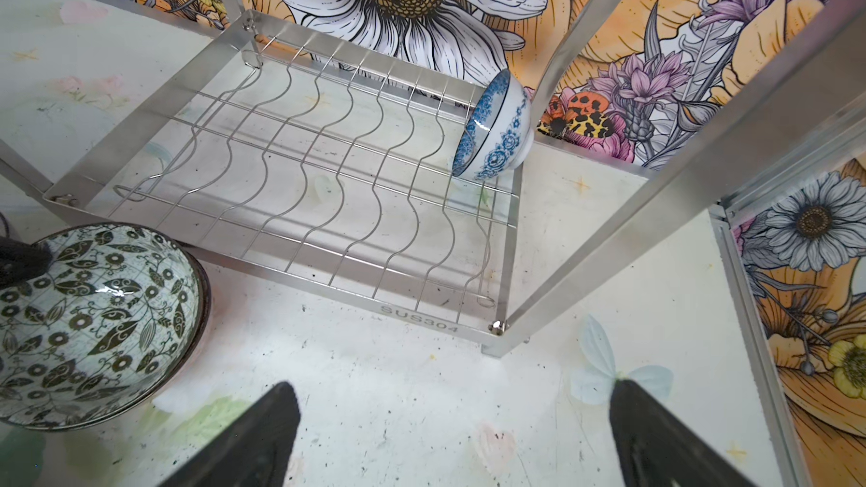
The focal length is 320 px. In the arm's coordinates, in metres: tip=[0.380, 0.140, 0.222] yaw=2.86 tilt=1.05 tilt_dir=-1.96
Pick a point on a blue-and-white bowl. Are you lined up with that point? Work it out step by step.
Blue-and-white bowl: pixel (497, 138)
Where the gripper would land if it went straight down: (405, 425)
Error right in the image ≈ 0.062 m
Error up in the image ≈ 0.210 m
Image right, in the arm's axes = (cos(yaw), sin(yaw)) = (cos(2.86), sin(2.86)) = (-0.961, 0.278)
Image up, in the arm's axes = (-sin(yaw), cos(yaw)) = (-0.278, -0.961)
Move = error right · image right + error up · image up = 0.062 · (-0.961, 0.278) + 0.210 · (-0.278, -0.961) = (-0.118, -0.185) m
Goal = tip + move = (0.380, 0.140) + (-0.118, -0.185) = (0.262, -0.045) m
Length of the move = √((-0.118)² + (-0.185)²) = 0.219 m
Lined up (within 0.02 m)? 0.219 ≥ 0.02, so no
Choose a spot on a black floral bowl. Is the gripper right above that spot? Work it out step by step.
Black floral bowl: pixel (104, 323)
Where the gripper would land if it went straight down: (405, 425)
Error right in the image ≈ -0.234 m
Error up in the image ≈ 0.063 m
Image right, in the arm's axes = (cos(yaw), sin(yaw)) = (cos(2.86), sin(2.86)) = (-0.961, 0.278)
Image up, in the arm's axes = (-sin(yaw), cos(yaw)) = (-0.278, -0.961)
Move = error right · image right + error up · image up = -0.234 · (-0.961, 0.278) + 0.063 · (-0.278, -0.961) = (0.207, -0.126) m
Goal = tip + move = (0.380, 0.140) + (0.207, -0.126) = (0.587, 0.014) m
Length of the move = √(0.207² + (-0.126)²) = 0.242 m
Lined up (within 0.02 m)? 0.242 ≥ 0.02, so no
